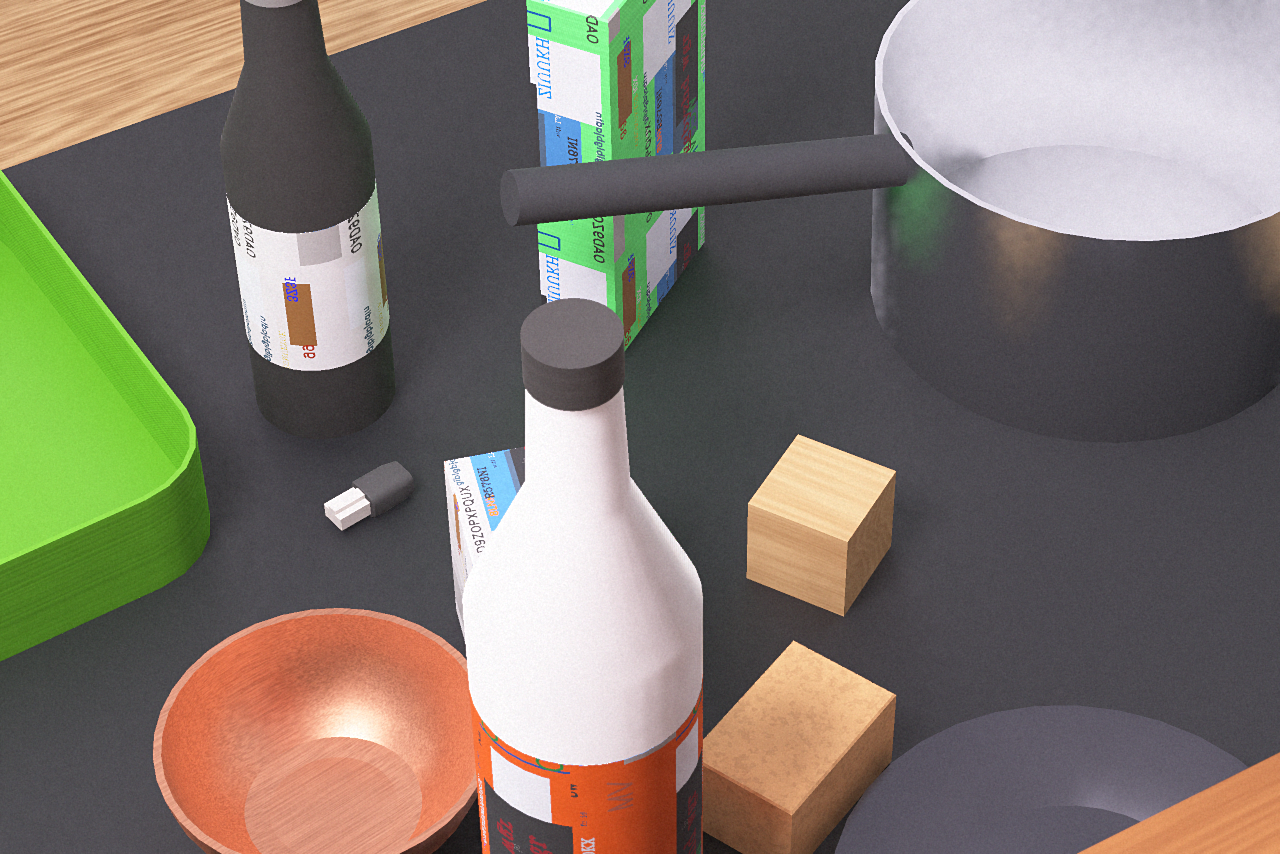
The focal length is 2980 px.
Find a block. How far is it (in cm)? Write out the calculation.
Position in the image: (820, 524)
Endpoints: (791, 595), (847, 453)
Size in the image = √((847 - 791)² + (595 - 453)²) = 153 px
True size ≈ 6.1 cm
Depth = focal length · true size / size in the image = 2980 · 6.1 / 153 = 118.8 cm
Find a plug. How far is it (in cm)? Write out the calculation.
Position in the image: (371, 495)
Endpoints: (330, 518), (409, 473)
Size in the image = √((409 - 330)² + (518 - 473)²) = 91 px
True size ≈ 3.8 cm
Depth = focal length · true size / size in the image = 2980 · 3.8 / 91 = 124.4 cm
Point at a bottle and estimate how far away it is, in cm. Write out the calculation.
Position in the image: (584, 625)
Endpoints: (469, 575), (697, 575)
Size in the image = 697 - 469 = 228 px
True size ≈ 7.1 cm
Depth = focal length · true size / size in the image = 2980 · 7.1 / 228 = 92.8 cm
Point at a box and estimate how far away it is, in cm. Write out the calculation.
Position in the image: (794, 755)
Endpoints: (720, 840), (860, 676)
Size in the image = √((860 - 720)² + (840 - 676)²) = 216 px
True size ≈ 8.0 cm
Depth = focal length · true size / size in the image = 2980 · 8.0 / 216 = 110.4 cm
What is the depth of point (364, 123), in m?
1.18
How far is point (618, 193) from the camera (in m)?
1.16
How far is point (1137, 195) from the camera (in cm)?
135.4
